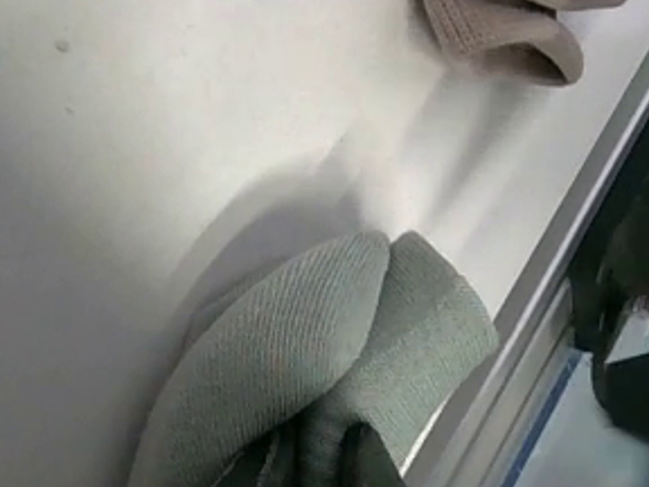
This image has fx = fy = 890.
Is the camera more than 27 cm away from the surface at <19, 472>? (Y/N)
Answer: N
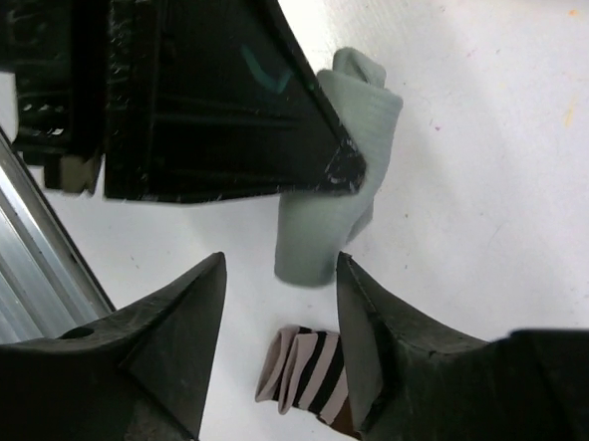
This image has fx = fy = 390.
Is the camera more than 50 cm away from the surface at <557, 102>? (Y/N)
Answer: N
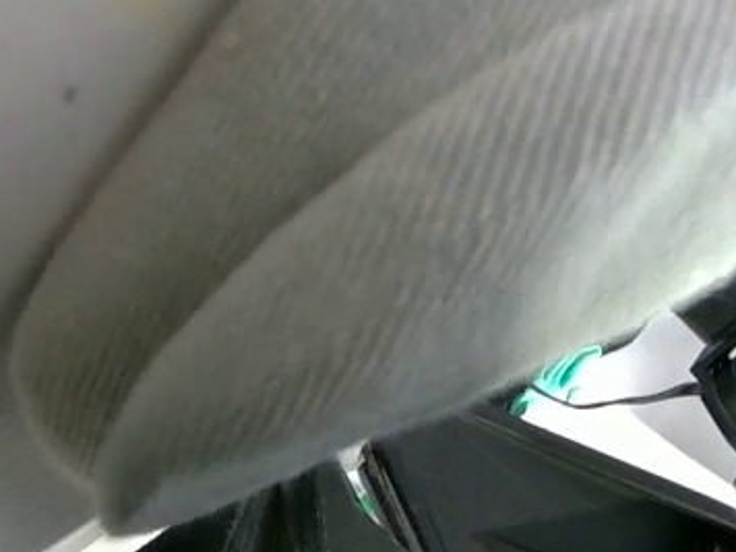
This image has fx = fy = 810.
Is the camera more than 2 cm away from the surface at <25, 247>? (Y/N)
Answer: Y
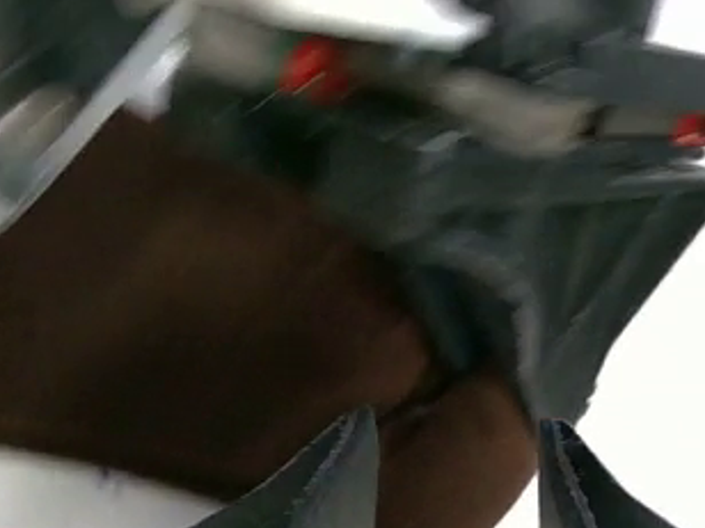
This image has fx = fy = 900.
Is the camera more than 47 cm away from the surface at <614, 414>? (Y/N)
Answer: N
